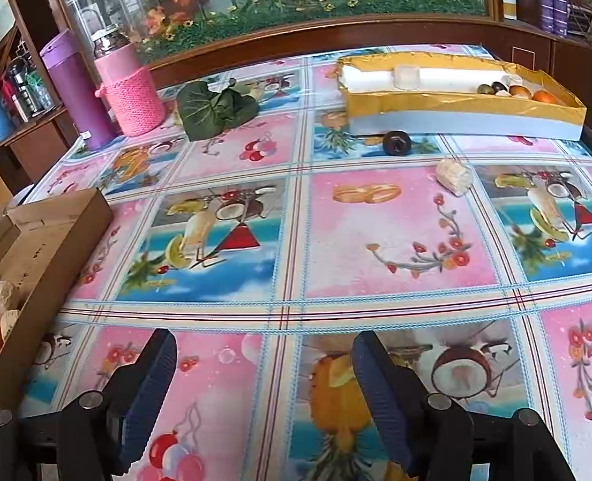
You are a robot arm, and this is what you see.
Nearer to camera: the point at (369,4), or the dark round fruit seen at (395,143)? The dark round fruit seen at (395,143)
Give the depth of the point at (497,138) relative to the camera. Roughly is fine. About 29cm
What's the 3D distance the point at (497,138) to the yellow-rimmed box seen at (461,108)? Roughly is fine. About 6cm
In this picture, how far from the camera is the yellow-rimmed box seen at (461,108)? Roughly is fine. About 27cm
